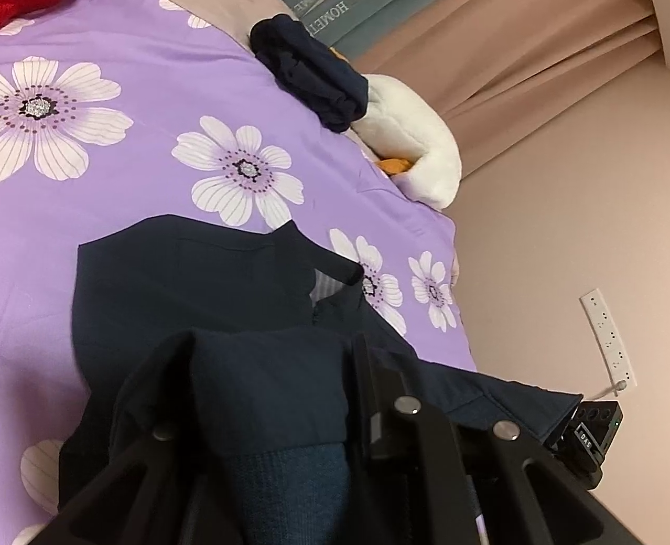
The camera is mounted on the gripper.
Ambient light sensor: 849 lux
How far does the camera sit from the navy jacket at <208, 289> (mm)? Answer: 306 mm
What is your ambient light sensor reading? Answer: 849 lux
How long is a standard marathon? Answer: About 42.2 kilometres
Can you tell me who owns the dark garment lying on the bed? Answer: I can't tell who owns it from this photo.
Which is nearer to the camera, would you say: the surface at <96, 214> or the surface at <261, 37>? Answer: the surface at <96, 214>
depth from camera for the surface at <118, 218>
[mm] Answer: 276 mm
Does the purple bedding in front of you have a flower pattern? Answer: Yes, it has large white flowers on it.
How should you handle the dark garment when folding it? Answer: Grip the edge gently and smooth out creases.
